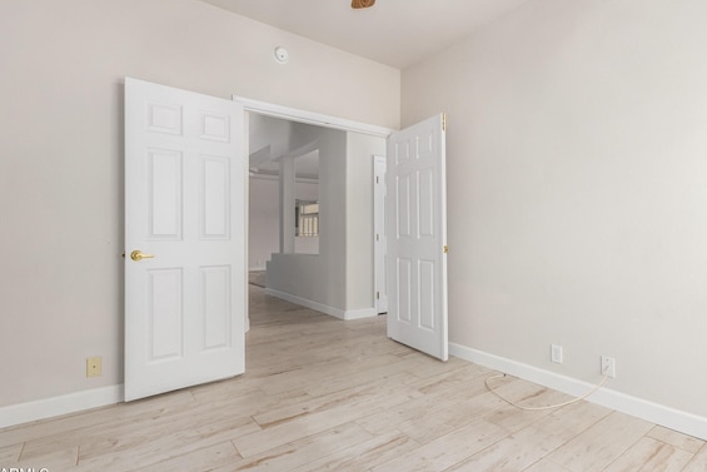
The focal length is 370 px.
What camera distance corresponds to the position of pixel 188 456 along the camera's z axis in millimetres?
1836

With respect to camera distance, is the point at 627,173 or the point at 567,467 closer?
the point at 567,467

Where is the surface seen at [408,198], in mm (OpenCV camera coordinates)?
(514, -350, 3463)

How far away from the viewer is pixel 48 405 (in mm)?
2254

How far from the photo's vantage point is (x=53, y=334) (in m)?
2.28

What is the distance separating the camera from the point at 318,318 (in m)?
4.82

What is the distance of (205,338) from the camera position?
2.69 metres

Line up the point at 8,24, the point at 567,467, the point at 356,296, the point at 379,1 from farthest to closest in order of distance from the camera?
the point at 356,296, the point at 379,1, the point at 8,24, the point at 567,467

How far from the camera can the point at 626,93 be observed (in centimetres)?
220

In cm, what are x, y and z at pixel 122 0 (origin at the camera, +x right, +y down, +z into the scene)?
(-153, -156, 248)

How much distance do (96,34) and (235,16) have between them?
979 millimetres

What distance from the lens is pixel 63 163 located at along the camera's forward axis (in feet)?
7.53

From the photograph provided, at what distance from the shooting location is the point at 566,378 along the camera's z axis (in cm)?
250

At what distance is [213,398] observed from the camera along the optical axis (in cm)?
247

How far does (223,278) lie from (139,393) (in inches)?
34.5

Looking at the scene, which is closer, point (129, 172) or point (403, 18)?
point (129, 172)

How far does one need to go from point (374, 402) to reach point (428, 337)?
102 cm

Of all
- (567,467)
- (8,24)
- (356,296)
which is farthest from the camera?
(356,296)

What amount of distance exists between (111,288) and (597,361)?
3147 mm

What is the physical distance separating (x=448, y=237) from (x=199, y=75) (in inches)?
95.0

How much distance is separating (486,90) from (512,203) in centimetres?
97

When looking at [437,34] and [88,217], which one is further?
[437,34]

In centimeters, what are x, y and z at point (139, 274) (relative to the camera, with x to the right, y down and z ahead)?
(-137, 25, 243)
